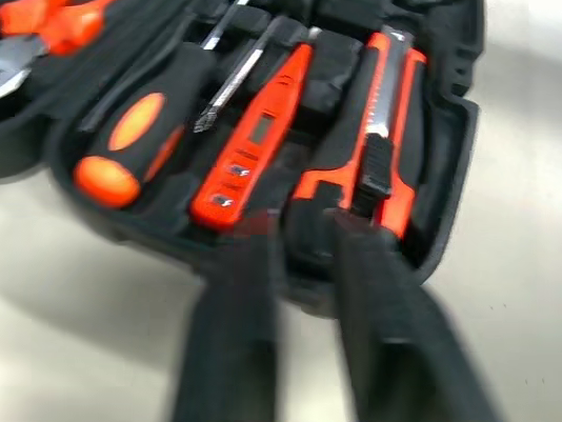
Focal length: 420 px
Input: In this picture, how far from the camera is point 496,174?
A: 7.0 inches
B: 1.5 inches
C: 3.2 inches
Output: A
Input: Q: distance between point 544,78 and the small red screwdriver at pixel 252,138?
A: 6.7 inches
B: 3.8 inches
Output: A
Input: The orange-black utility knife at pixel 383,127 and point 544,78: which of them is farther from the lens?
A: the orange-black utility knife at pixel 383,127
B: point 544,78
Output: B
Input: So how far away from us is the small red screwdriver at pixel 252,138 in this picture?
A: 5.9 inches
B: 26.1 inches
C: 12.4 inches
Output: A
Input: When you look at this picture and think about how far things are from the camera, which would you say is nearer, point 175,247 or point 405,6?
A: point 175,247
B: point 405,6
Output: A
